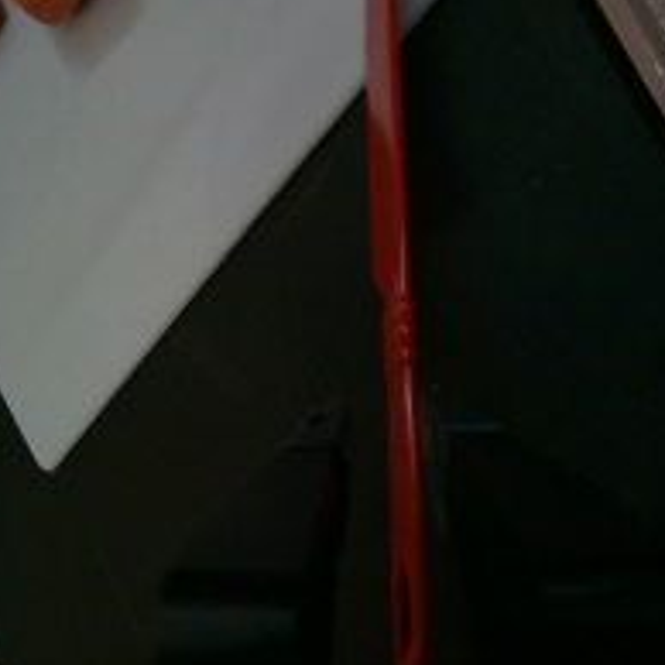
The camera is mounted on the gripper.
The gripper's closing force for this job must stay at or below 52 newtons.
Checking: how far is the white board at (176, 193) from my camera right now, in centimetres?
about 23.2 centimeters
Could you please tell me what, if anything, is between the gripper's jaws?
The handle of a long red utensil, which looks like a plastic knife, is between the jaws, though it is hard to see whether they are touching it.
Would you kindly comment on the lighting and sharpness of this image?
The image is dim and somewhat blurry, with much of the detail lost in the dark areas.
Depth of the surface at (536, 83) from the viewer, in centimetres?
about 17.9 centimeters
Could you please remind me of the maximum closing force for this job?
The maximum closing force is 52 newtons.
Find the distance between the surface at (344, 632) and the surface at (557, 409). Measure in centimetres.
about 11.0 centimeters
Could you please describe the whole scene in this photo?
A long red utensil that looks like a plastic knife runs from the top to the bottom of the view, over a dark surface. A white board lies at the upper left with part of an orange object on it, and the edge of a pinkish-brown object shows at the upper right. The dark jaws of a gripper are visible near the bottom.
